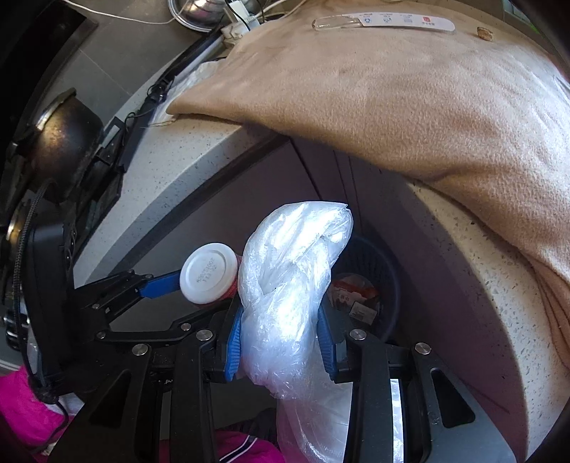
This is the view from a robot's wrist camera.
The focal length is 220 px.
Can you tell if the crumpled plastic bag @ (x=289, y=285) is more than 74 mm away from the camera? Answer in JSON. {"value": true}
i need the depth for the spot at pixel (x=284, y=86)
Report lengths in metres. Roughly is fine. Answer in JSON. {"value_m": 0.17}
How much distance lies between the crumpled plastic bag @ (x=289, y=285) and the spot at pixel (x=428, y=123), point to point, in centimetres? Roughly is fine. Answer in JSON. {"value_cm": 12}
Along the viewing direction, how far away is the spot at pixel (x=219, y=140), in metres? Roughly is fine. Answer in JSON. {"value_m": 0.20}
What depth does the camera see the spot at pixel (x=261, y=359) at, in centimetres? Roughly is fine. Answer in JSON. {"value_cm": 9}
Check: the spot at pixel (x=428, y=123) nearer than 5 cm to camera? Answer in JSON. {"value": false}
